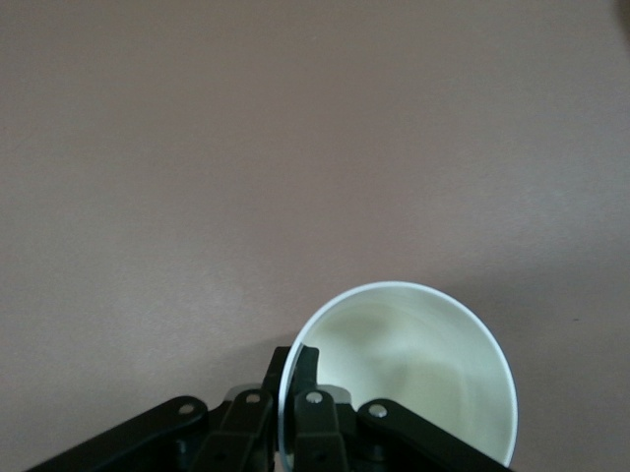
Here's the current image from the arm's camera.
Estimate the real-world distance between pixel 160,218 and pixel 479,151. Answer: 22.4 cm
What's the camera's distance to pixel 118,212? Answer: Approximately 26.5 cm.
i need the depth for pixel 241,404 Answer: Roughly 11.9 cm from the viewpoint.
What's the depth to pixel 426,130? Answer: The camera is 26.5 cm from pixel 426,130.
